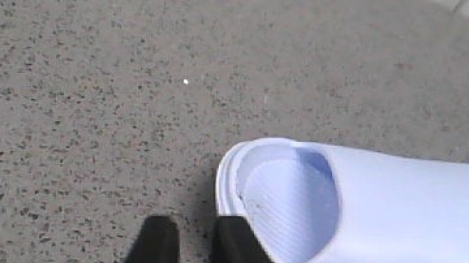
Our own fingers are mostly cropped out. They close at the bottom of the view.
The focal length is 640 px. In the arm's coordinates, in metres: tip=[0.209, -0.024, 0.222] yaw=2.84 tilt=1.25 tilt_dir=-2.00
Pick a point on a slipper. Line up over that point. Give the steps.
Slipper: pixel (401, 251)
Where the gripper would land: below the picture
Gap right in the picture ~ 0.121 m
Gap up in the picture ~ 0.084 m
Picture right, in the arm's axes = (cos(yaw), sin(yaw)) = (cos(2.84), sin(2.84)) = (-0.955, 0.297)
Picture up, in the arm's axes = (-sin(yaw), cos(yaw)) = (-0.297, -0.955)
Move = gap right * picture right + gap up * picture up = 0.121 * (-0.955, 0.297) + 0.084 * (-0.297, -0.955) = (-0.141, -0.044) m
Goal = tip + move = (0.209, -0.024) + (-0.141, -0.044) = (0.068, -0.068) m
Length of the move = sqrt((-0.141)**2 + (-0.044)**2) = 0.148 m
Lined up before the move (within 0.02 m)? 0.148 >= 0.02, so no
